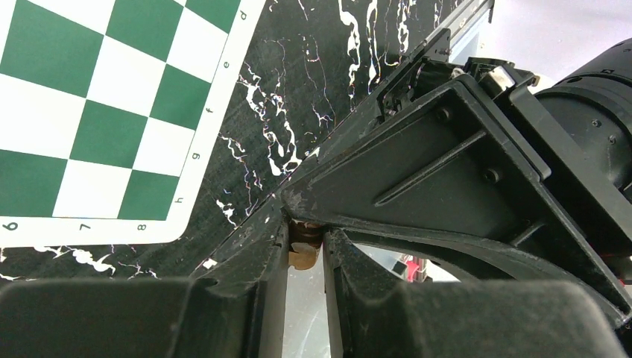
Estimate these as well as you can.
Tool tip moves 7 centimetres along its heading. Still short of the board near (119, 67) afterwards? yes
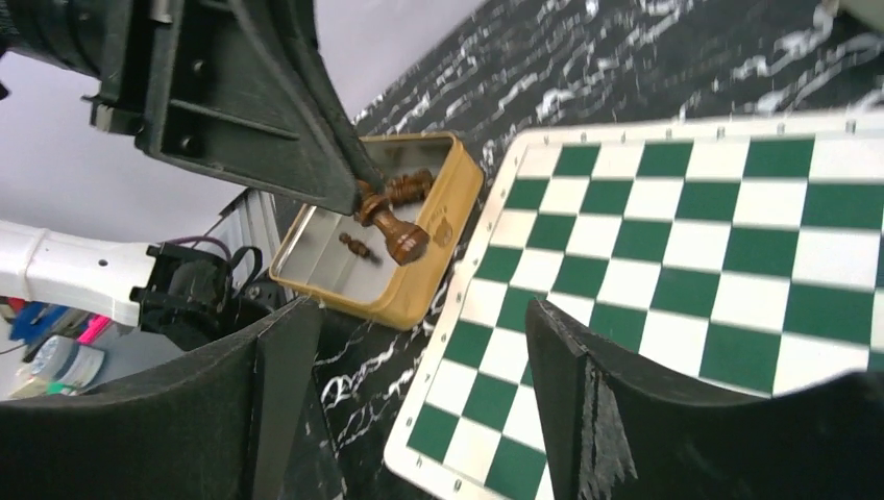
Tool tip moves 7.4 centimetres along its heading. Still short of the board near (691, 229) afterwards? yes
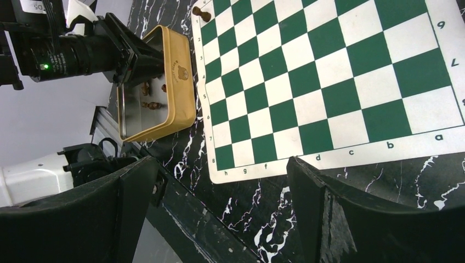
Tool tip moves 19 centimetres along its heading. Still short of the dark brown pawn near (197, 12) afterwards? yes
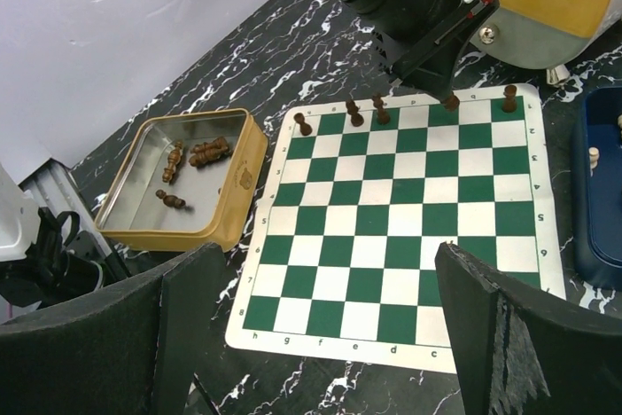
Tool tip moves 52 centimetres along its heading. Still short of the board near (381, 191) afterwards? no
